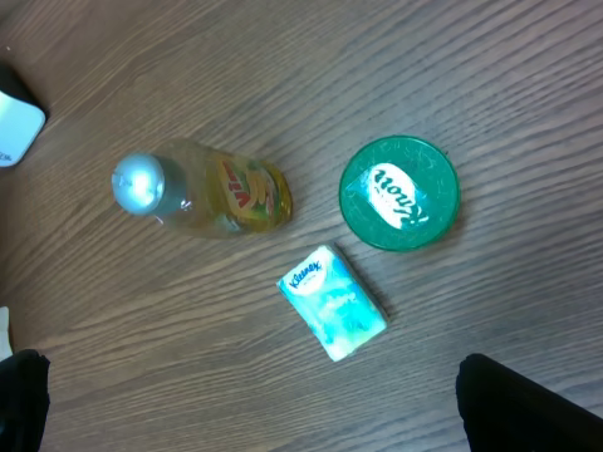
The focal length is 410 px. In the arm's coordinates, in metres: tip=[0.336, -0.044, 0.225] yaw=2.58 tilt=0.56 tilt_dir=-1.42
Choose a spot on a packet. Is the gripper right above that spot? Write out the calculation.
Packet: at (334, 305)
Going straight down, the gripper lands at: (382, 266)
Error right in the picture ≈ -0.031 m
Error up in the picture ≈ -0.026 m
Picture right, in the arm's axes = (cos(yaw), sin(yaw)) = (cos(2.58), sin(2.58)) = (-0.846, 0.533)
Picture up, in the arm's axes = (-sin(yaw), cos(yaw)) = (-0.533, -0.846)
Move = error right · picture right + error up · picture up = -0.031 · (-0.846, 0.533) + (-0.026) · (-0.533, -0.846) = (0.040, 0.005) m
Target = tip + move = (0.336, -0.044) + (0.040, 0.005) = (0.376, -0.039) m
Distance to move = √(0.040² + 0.005²) = 0.040 m
Lined up (within 0.02 m)? 0.040 ≥ 0.02, so no
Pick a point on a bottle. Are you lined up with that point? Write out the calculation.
Bottle: at (214, 193)
Going straight down, the gripper lands at: (382, 266)
Error right in the picture ≈ -0.079 m
Error up in the picture ≈ 0.051 m
Picture right, in the arm's axes = (cos(yaw), sin(yaw)) = (cos(2.58), sin(2.58)) = (-0.846, 0.533)
Picture up, in the arm's axes = (-sin(yaw), cos(yaw)) = (-0.533, -0.846)
Move = error right · picture right + error up · picture up = -0.079 · (-0.846, 0.533) + 0.051 · (-0.533, -0.846) = (0.040, -0.085) m
Target = tip + move = (0.336, -0.044) + (0.040, -0.085) = (0.376, -0.129) m
Distance to move = √(0.040² + (-0.085)²) = 0.094 m
Lined up (within 0.02 m)? 0.094 ≥ 0.02, so no
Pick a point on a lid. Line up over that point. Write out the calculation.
Lid: at (398, 183)
Going straight down, the gripper lands at: (382, 266)
Error right in the picture ≈ 0.018 m
Error up in the picture ≈ 0.056 m
Picture right, in the arm's axes = (cos(yaw), sin(yaw)) = (cos(2.58), sin(2.58)) = (-0.846, 0.533)
Picture up, in the arm's axes = (-sin(yaw), cos(yaw)) = (-0.533, -0.846)
Move = error right · picture right + error up · picture up = 0.018 · (-0.846, 0.533) + 0.056 · (-0.533, -0.846) = (-0.045, -0.038) m
Target = tip + move = (0.336, -0.044) + (-0.045, -0.038) = (0.291, -0.082) m
Distance to move = √((-0.045)² + (-0.038)²) = 0.059 m
Lined up before moving (within 0.02 m)? 0.059 ≥ 0.02, so no
